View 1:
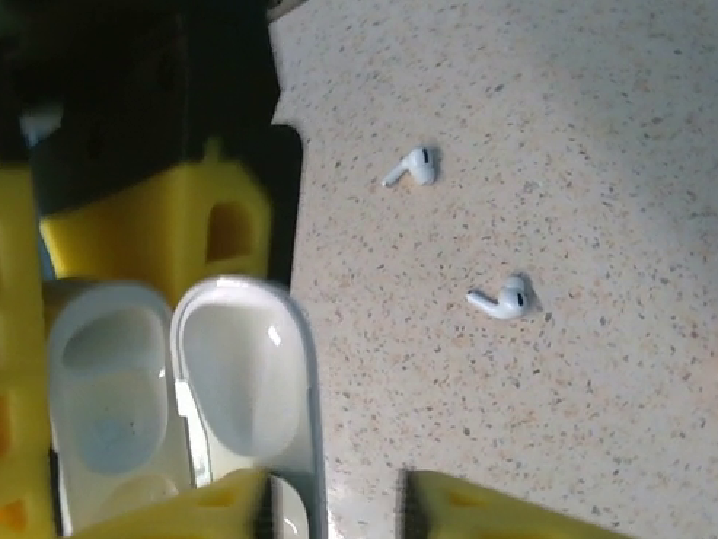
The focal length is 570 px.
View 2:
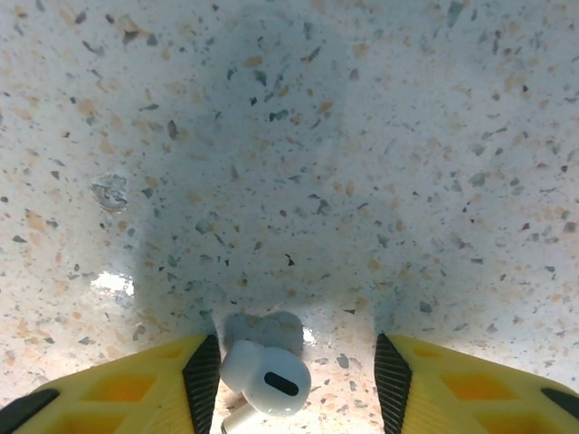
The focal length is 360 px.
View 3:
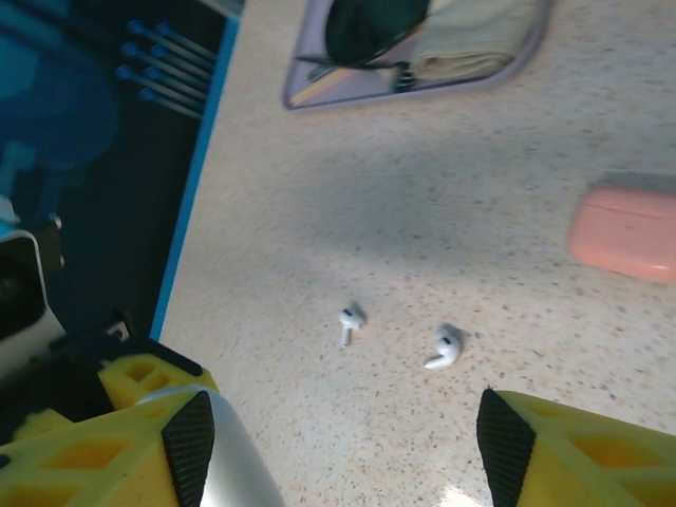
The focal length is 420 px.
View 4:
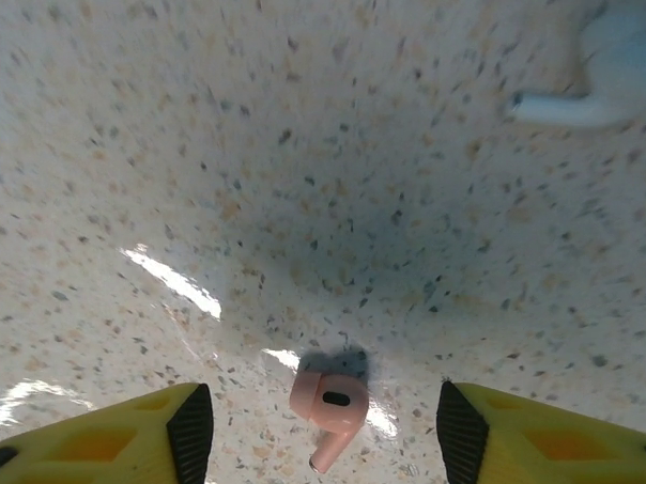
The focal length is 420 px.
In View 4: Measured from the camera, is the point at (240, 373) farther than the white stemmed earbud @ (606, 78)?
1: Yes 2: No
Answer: 1
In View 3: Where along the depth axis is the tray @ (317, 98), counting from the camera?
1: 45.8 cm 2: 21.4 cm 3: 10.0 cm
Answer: 1
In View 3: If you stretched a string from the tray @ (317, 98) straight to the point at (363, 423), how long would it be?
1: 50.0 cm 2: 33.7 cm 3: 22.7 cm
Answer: 2
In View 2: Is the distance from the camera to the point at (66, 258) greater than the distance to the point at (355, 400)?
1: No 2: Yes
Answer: 1
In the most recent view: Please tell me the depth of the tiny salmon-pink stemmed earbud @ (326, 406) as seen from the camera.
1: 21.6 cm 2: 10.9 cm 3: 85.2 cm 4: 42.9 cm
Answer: 2
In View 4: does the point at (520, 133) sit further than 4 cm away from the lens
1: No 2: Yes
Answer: 2
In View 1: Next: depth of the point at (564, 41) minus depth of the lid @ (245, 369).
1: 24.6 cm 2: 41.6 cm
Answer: 1
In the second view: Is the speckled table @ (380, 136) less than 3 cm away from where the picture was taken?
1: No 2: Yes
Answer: 1
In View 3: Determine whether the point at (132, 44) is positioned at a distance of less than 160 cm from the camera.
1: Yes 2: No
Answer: 1
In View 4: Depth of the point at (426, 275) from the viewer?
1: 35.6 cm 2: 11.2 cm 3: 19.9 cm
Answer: 2
